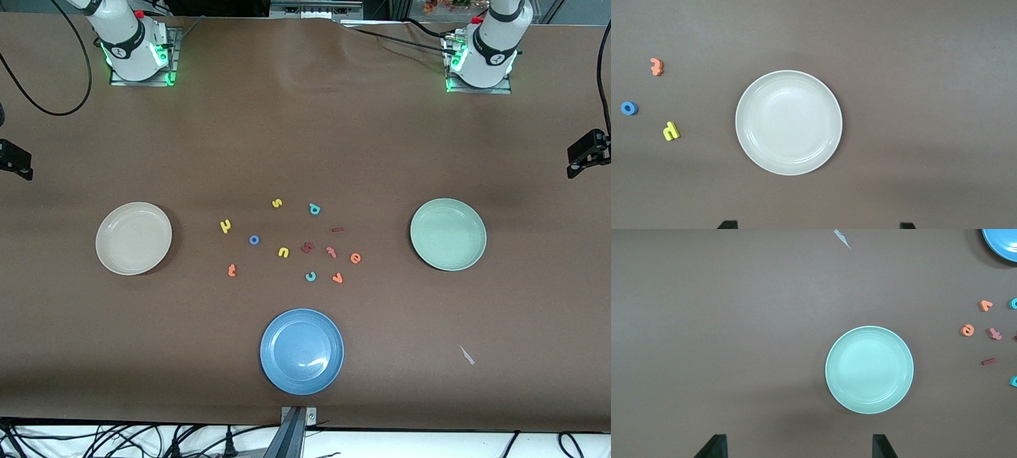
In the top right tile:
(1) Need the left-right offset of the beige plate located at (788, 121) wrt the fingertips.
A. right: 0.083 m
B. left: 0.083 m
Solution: B
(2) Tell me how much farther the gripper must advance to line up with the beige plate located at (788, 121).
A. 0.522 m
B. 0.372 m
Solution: B
